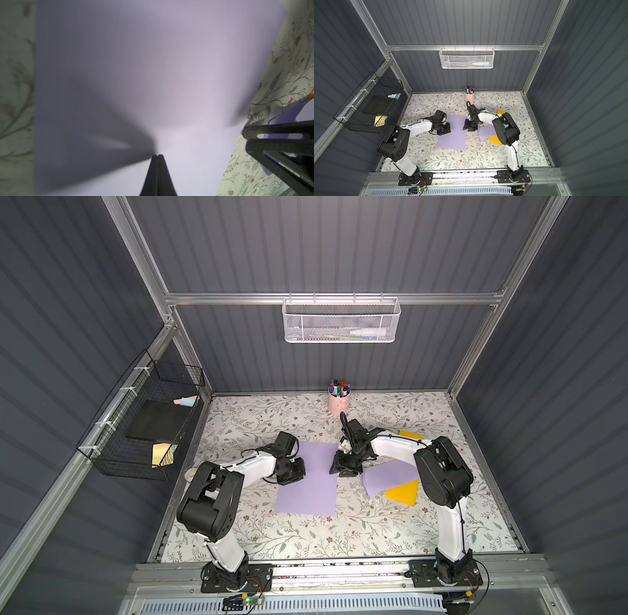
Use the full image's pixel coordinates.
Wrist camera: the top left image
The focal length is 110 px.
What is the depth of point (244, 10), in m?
0.088
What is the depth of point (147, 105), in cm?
8.4
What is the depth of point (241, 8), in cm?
8.6
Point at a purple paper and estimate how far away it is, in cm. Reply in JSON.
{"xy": [153, 68], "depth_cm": 7.6}
